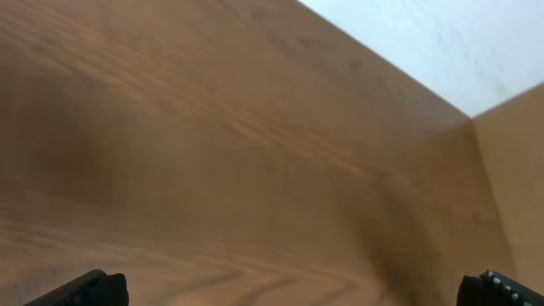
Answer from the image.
Query: The surface at [457, 151] — depth, in cm? Return JSON.
Result: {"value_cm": 91.6}
Query: Tell me the distance from the viewpoint to the surface at [49, 137]. Answer in cm. Return JSON.
Result: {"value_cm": 35.3}
Query: Checking: how far is the surface at [39, 200] from the surface at [457, 151], in cm? Return JSON.
Result: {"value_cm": 90.3}
